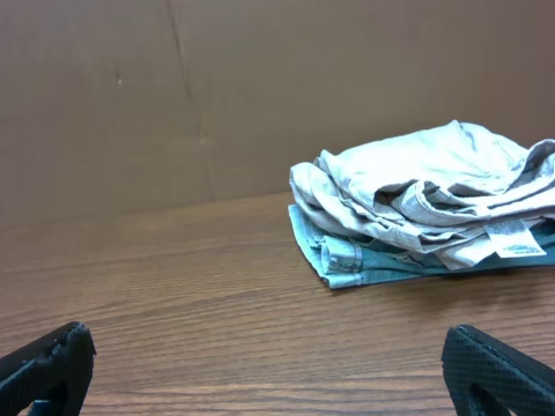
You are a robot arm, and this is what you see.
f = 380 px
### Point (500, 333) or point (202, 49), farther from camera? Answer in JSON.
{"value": "point (202, 49)"}

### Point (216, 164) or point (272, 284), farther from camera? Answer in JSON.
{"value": "point (216, 164)"}

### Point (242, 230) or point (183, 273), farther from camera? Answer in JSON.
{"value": "point (242, 230)"}

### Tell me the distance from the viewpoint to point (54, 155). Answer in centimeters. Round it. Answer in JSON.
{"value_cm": 60}

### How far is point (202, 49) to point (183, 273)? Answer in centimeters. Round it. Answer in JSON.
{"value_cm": 31}

